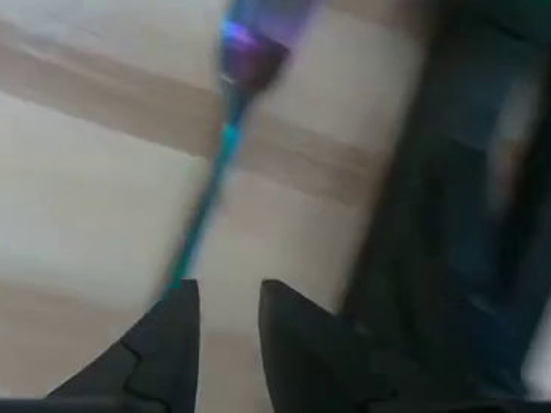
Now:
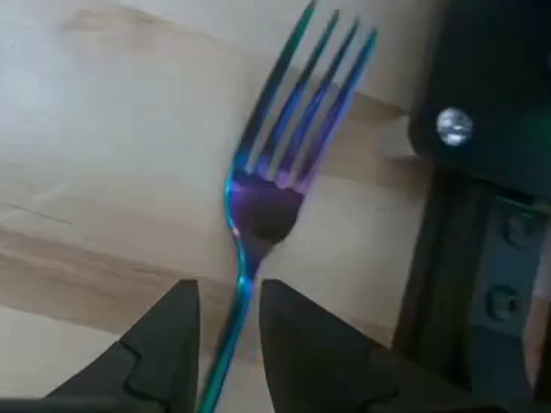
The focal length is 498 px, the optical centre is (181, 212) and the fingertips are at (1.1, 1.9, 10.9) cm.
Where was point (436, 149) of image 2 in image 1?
out of view
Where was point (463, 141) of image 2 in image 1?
out of view
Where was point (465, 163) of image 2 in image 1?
out of view
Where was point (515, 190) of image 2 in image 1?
[505, 25]
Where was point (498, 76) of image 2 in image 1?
out of view
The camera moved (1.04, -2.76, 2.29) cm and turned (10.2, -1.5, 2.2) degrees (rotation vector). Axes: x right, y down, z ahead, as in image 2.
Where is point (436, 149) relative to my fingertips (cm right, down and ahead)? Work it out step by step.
In image 1: out of view, so can't triangulate
Depth by eye ≈ 13.0 cm
Right of the camera = (x − centre x) × depth ÷ focal length = (436 − 181) × 13.0 ÷ 498 = 6.7 cm
Down from the camera = (y − centre y) × depth ÷ focal length = (149 − 212) × 13.0 ÷ 498 = -1.6 cm
From the fingertips = (right, down, depth) − fingertips = (6.7, -1.6, 13.0) − (1.1, 1.9, 10.9) = (5.6, -3.5, 2.1) cm
Between the fingers? no
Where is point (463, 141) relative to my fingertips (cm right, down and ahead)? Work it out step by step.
In image 1: out of view, so can't triangulate
Depth by eye ≈ 13.0 cm
Right of the camera = (x − centre x) × depth ÷ focal length = (463 − 181) × 13.0 ÷ 498 = 7.4 cm
Down from the camera = (y − centre y) × depth ÷ focal length = (141 − 212) × 13.0 ÷ 498 = -1.9 cm
From the fingertips = (right, down, depth) − fingertips = (7.4, -1.9, 13.0) − (1.1, 1.9, 10.9) = (6.3, -3.8, 2.1) cm
Between the fingers? no
